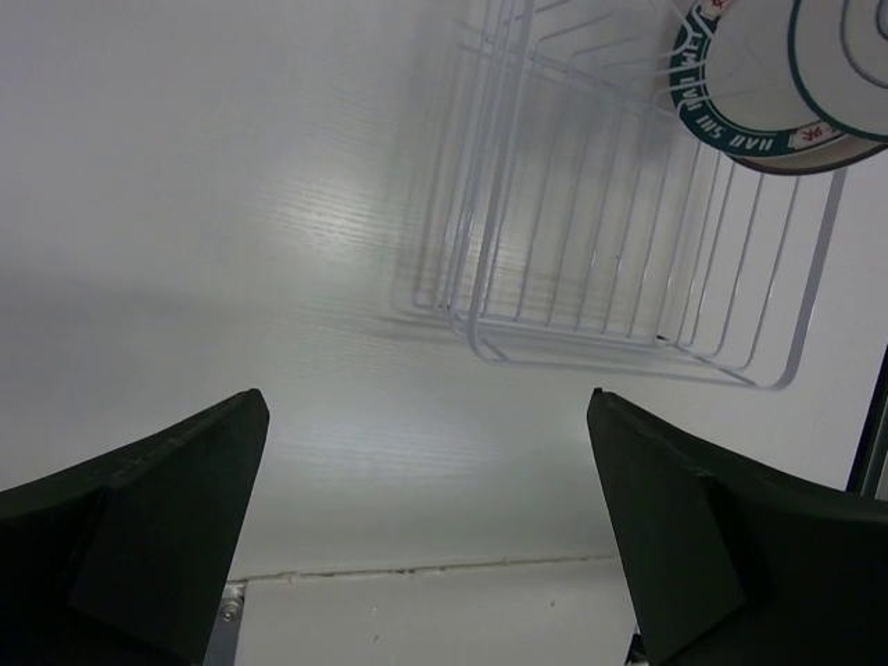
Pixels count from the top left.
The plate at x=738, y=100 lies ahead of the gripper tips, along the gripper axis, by 338 mm.
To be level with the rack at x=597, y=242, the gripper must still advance 284 mm.
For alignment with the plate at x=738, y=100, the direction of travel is right.
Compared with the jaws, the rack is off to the right.
